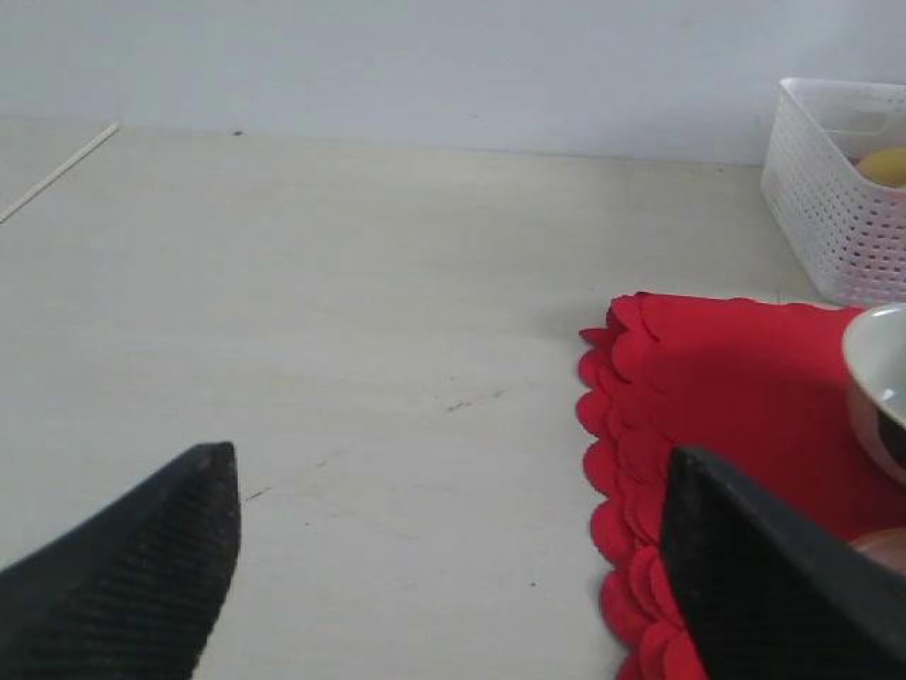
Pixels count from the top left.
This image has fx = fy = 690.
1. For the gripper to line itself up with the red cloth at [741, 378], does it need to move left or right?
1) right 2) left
1
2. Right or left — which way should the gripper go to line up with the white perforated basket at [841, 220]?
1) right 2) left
1
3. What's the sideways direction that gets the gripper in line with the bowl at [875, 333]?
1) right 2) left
1
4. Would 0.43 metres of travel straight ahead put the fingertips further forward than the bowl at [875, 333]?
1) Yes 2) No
1
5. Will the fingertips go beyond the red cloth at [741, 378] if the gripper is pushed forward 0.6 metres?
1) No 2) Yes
2
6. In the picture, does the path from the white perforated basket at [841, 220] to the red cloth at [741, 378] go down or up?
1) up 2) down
2
